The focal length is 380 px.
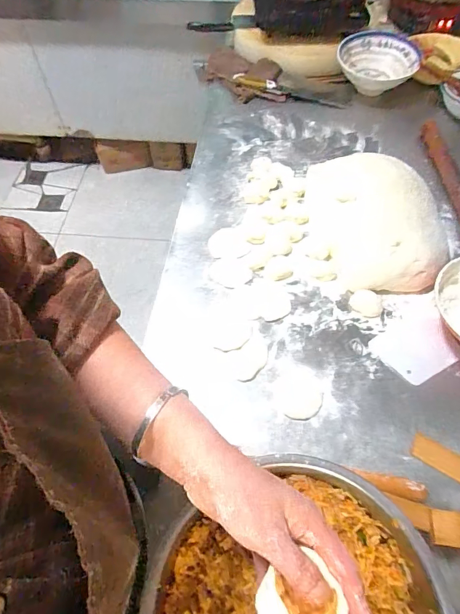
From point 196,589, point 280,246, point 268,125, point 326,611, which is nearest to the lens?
point 326,611

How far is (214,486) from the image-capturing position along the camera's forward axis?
0.248 meters

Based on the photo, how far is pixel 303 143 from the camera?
899mm

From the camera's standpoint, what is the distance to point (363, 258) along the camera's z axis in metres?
0.670

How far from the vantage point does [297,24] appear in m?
1.085

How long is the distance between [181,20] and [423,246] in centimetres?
129.1

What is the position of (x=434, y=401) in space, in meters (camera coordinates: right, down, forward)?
(0.303, 0.140, 0.567)

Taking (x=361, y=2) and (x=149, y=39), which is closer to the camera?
(x=361, y=2)

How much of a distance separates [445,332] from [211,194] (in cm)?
51.1

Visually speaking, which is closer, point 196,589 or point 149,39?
point 196,589

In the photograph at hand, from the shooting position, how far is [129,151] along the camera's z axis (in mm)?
1935

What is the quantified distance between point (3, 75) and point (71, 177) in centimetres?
51.7

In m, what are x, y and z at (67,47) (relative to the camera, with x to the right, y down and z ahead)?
(-0.644, -1.028, 1.519)

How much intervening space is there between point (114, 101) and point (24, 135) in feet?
1.834

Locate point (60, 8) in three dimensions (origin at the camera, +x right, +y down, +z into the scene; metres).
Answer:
(-0.613, -1.079, 1.391)

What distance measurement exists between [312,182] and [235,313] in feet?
1.116

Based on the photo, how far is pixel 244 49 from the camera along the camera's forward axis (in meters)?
1.080

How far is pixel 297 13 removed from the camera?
1074 mm

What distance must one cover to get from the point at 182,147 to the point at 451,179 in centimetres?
138.4

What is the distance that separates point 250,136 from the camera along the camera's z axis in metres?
0.902

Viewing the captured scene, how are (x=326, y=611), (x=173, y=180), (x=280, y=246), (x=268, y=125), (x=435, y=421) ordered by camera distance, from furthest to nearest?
(x=173, y=180) → (x=268, y=125) → (x=280, y=246) → (x=435, y=421) → (x=326, y=611)

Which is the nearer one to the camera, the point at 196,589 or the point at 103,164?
the point at 196,589

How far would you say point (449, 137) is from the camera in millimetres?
862
